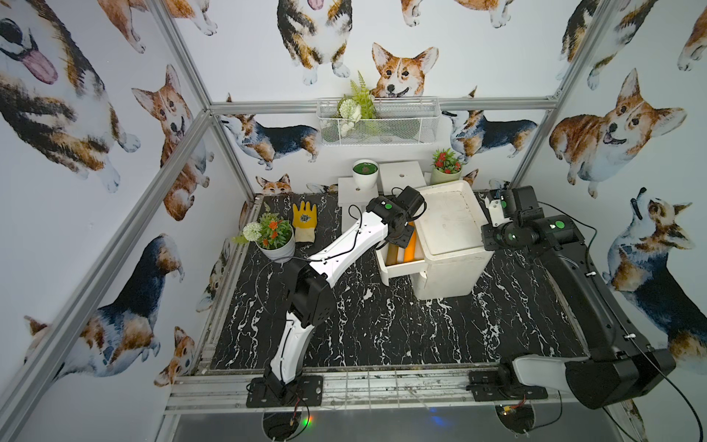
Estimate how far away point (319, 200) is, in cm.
122.4
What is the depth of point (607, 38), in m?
0.774
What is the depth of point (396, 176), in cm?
97.9
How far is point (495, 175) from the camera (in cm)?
122.1
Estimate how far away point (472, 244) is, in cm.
78.0
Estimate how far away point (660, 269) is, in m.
0.645
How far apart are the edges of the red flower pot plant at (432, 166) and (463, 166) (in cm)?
10.7
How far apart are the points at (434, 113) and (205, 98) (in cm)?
76.0
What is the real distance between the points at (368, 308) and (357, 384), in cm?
21.6
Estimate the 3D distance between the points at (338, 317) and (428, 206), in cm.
45.8
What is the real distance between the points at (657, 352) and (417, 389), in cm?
54.5
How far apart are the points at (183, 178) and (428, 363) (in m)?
0.905
